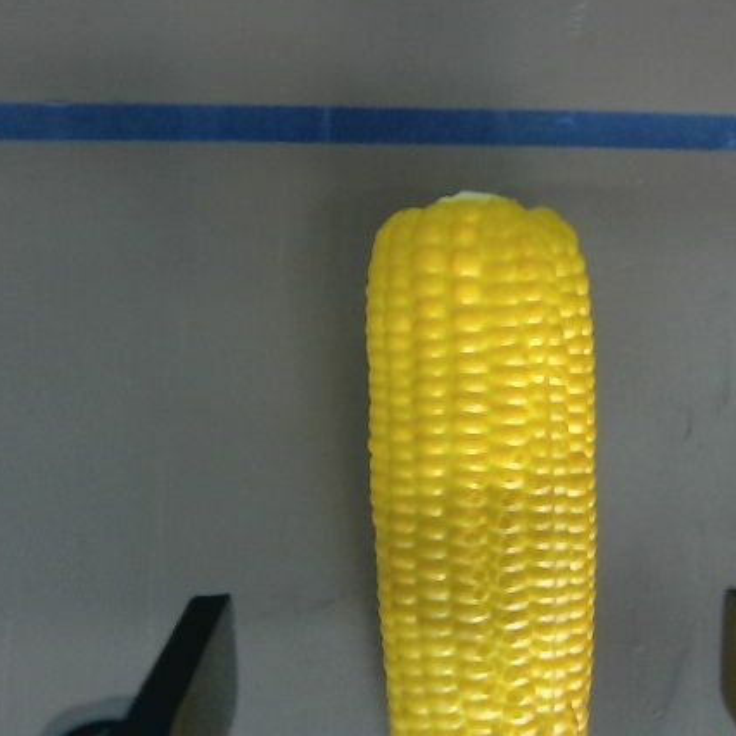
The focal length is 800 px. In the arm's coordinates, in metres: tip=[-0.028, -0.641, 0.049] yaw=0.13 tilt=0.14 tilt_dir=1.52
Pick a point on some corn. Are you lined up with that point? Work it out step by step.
Corn: pixel (479, 325)
Spot straight below the gripper: (470, 609)
Offset right in the picture: about 0.002 m
Offset up in the picture: about 0.057 m
Picture right, in the arm's axes = (cos(yaw), sin(yaw)) = (cos(0.13), sin(0.13)) = (0.992, 0.130)
Picture up, in the arm's axes = (-sin(yaw), cos(yaw)) = (-0.130, 0.992)
Move = offset right * picture right + offset up * picture up = 0.002 * (0.992, 0.130) + 0.057 * (-0.130, 0.992) = (-0.005, 0.057) m
New position = tip + move = (-0.028, -0.641) + (-0.005, 0.057) = (-0.033, -0.584) m
Length of the move = sqrt((-0.005)^2 + 0.057^2) = 0.057 m
Lined up (within 0.02 m)? 0.057 >= 0.02, so no
